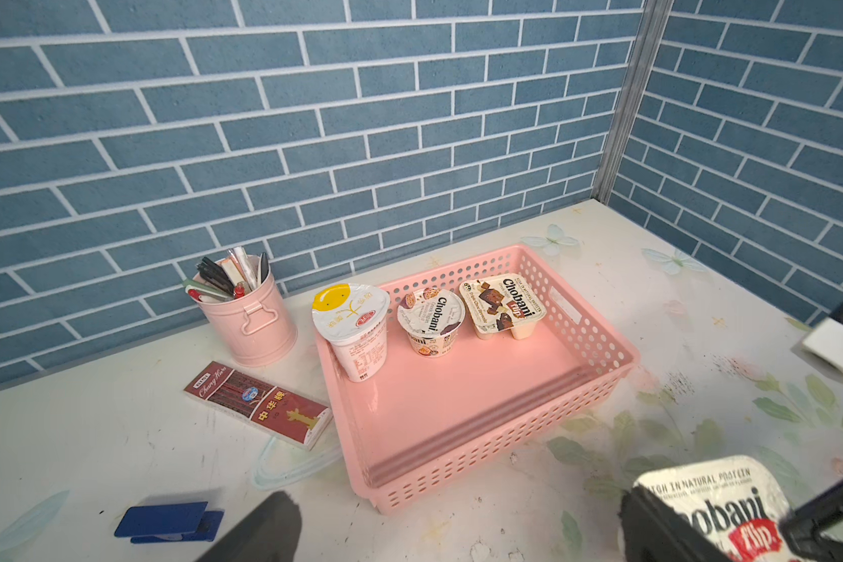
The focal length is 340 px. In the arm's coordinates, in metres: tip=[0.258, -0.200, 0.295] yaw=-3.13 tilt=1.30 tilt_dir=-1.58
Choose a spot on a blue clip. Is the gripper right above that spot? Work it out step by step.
Blue clip: at (181, 522)
Spot straight below the gripper: below the picture
Error right in the picture ≈ -0.253 m
Error up in the picture ≈ 0.070 m
Picture right, in the arm's axes = (cos(yaw), sin(yaw)) = (cos(-3.13), sin(-3.13)) = (-1.000, -0.012)
Picture up, in the arm's axes = (-sin(yaw), cos(yaw)) = (0.012, -1.000)
Move = error right × picture right + error up × picture up = -0.253 × (-1.000, -0.012) + 0.070 × (0.012, -1.000) = (0.254, -0.067) m
Target = tip + move = (0.258, -0.200) + (0.254, -0.067) = (0.512, -0.267) m
Length of the move = √(0.254² + (-0.067)²) = 0.263 m
Lined up (within 0.02 m)? 0.263 ≥ 0.02, so no
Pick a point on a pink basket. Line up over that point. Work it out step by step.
Pink basket: at (423, 421)
Spot straight below the gripper: below the picture
Error right in the picture ≈ -0.030 m
Error up in the picture ≈ 0.179 m
Picture right, in the arm's axes = (cos(yaw), sin(yaw)) = (cos(-3.13), sin(-3.13)) = (-1.000, -0.012)
Picture up, in the arm's axes = (-sin(yaw), cos(yaw)) = (0.012, -1.000)
Move = error right × picture right + error up × picture up = -0.030 × (-1.000, -0.012) + 0.179 × (0.012, -1.000) = (0.032, -0.179) m
Target = tip + move = (0.258, -0.200) + (0.032, -0.179) = (0.290, -0.379) m
Length of the move = √(0.032² + (-0.179)²) = 0.182 m
Lined up before the move (within 0.02 m)? 0.182 ≥ 0.02, so no
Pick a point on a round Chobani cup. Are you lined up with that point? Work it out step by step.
Round Chobani cup: at (430, 308)
Spot straight below the gripper: below the picture
Error right in the picture ≈ -0.028 m
Error up in the picture ≈ 0.310 m
Picture right, in the arm's axes = (cos(yaw), sin(yaw)) = (cos(-3.13), sin(-3.13)) = (-1.000, -0.012)
Picture up, in the arm's axes = (-sin(yaw), cos(yaw)) = (0.012, -1.000)
Move = error right × picture right + error up × picture up = -0.028 × (-1.000, -0.012) + 0.310 × (0.012, -1.000) = (0.032, -0.310) m
Target = tip + move = (0.258, -0.200) + (0.032, -0.310) = (0.290, -0.510) m
Length of the move = √(0.032² + (-0.310)²) = 0.312 m
Lined up (within 0.02 m)? 0.312 ≥ 0.02, so no
